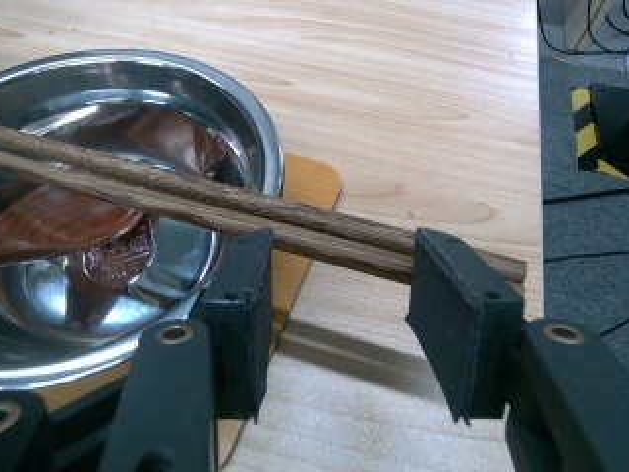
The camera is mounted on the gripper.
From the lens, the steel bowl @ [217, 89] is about 16.3 cm away.
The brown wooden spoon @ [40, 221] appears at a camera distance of 15.2 cm.
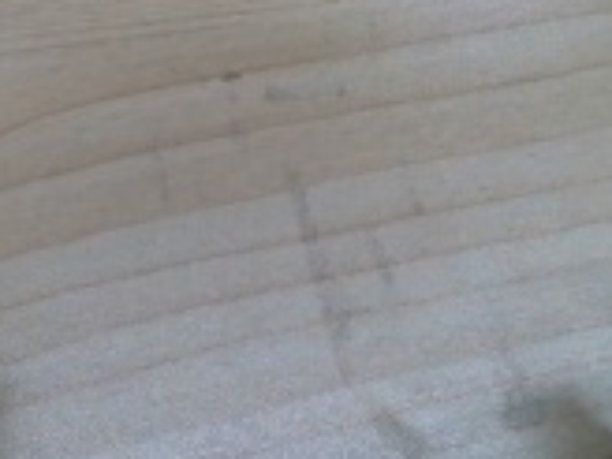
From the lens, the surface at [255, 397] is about 10.2 cm away.
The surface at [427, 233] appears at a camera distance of 11.8 cm.
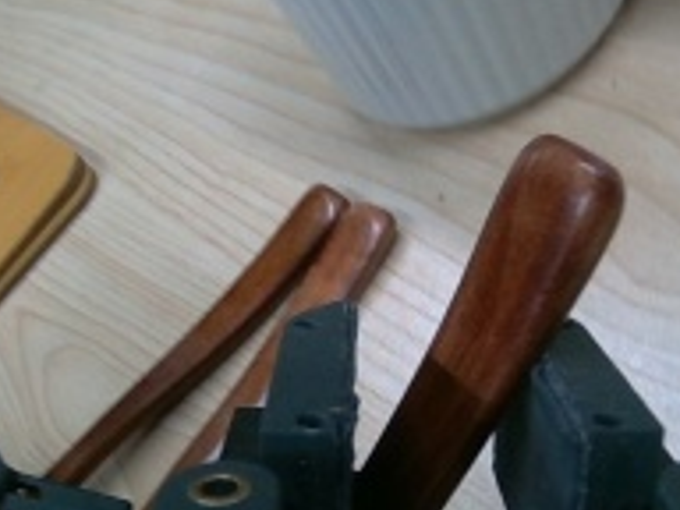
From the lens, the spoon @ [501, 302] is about 8.2 cm away.
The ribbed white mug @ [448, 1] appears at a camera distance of 16.5 cm.
